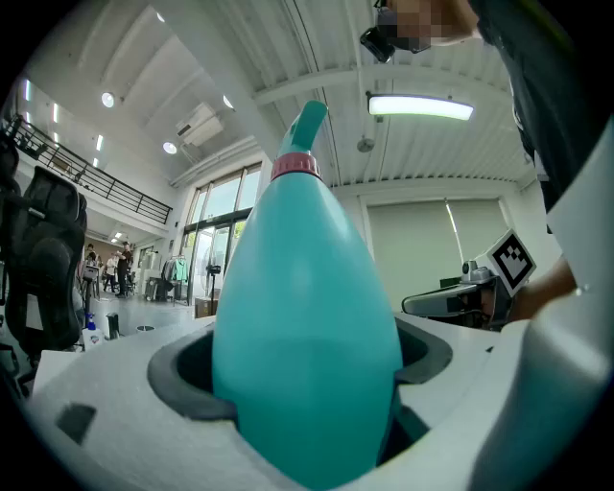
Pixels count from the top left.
Input: camera to the teal spray bottle at (304, 327) distance pls
Reply in plain English.
Output: The range from the camera to the teal spray bottle at (304, 327) is 0.04 meters.
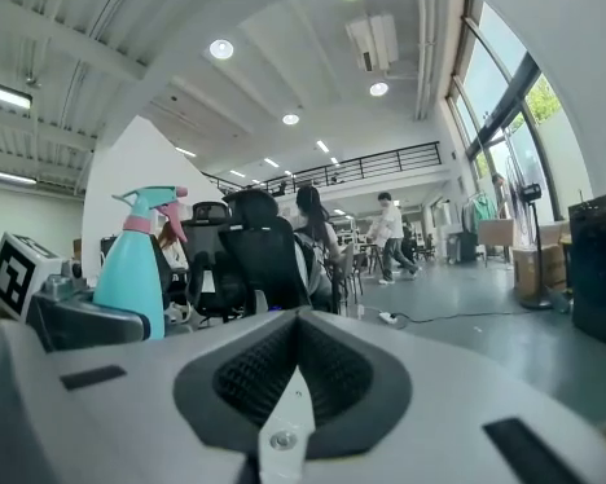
Input: camera to the surface at (365, 304) distance pls
Reply in plain English.
Output: The range from the camera to the surface at (365, 304) is 2.53 meters.
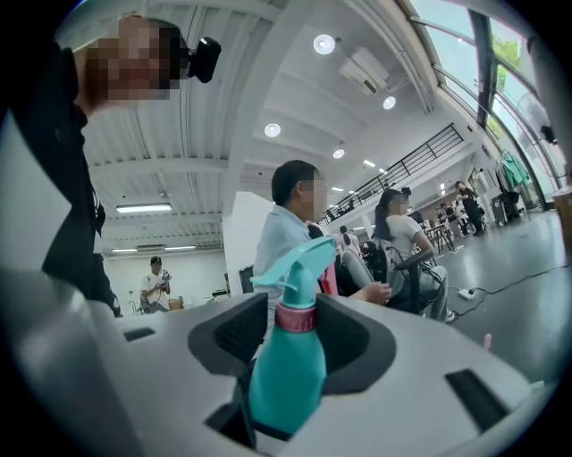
Input: camera to the surface at (404, 182) distance pls
Reply in plain English.
Output: The range from the camera to the surface at (404, 182) is 4.02 meters.
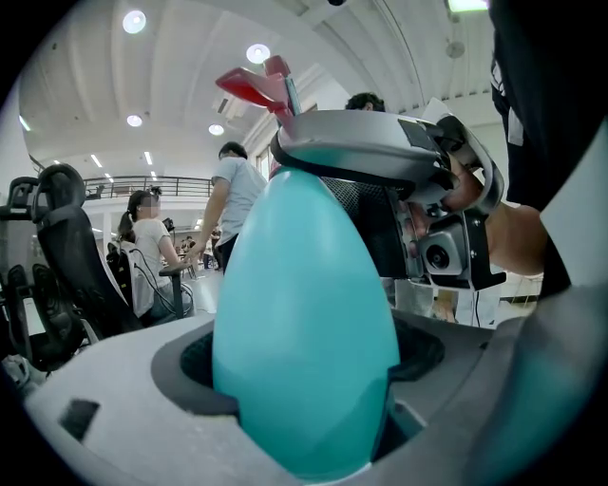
Input: camera to the spray bottle at (304, 304) distance pls
Reply in plain English.
Output: The range from the camera to the spray bottle at (304, 304) is 0.06 meters.
